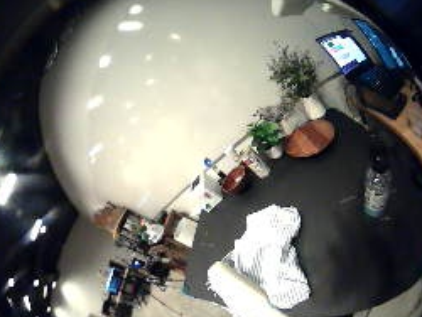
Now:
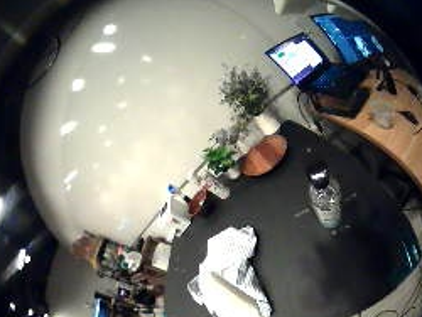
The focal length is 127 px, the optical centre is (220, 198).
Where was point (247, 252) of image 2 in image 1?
[291, 230]
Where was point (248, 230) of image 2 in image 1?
[293, 209]
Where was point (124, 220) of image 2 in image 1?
[149, 193]
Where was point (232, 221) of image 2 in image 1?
[271, 200]
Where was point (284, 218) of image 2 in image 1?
[330, 202]
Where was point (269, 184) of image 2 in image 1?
[313, 168]
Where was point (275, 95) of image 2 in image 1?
[323, 81]
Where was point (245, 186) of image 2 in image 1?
[287, 167]
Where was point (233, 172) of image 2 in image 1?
[276, 151]
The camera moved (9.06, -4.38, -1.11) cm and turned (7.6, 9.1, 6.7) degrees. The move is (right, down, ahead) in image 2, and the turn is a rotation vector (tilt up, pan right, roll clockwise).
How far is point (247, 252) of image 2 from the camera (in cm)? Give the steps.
In image 1: (291, 230)
Lens distortion: too large to triangulate
Estimated depth ≈ 38.2 cm
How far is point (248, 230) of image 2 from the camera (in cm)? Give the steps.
In image 1: (293, 209)
Lens distortion: too large to triangulate
Estimated depth ≈ 45.5 cm
